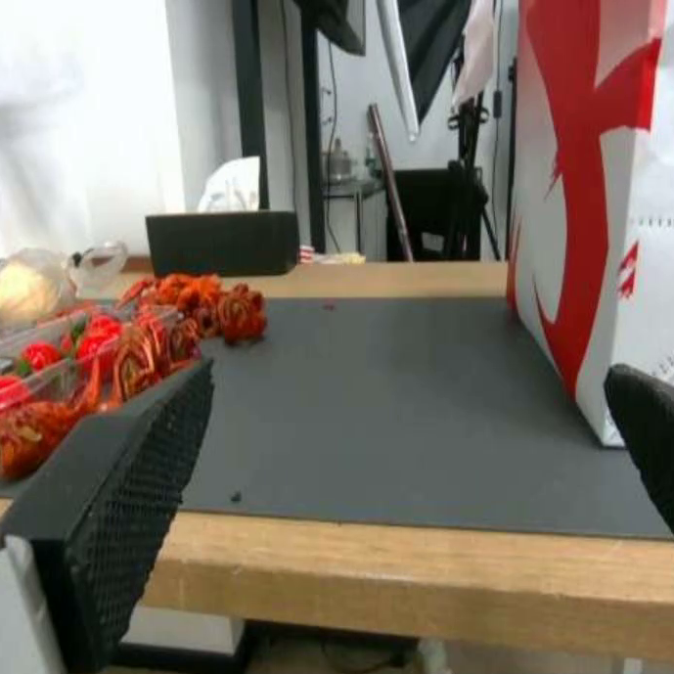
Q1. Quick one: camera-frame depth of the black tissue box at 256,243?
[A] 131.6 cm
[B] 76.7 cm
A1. [B] 76.7 cm

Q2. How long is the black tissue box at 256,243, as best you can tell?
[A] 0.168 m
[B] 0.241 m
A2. [B] 0.241 m

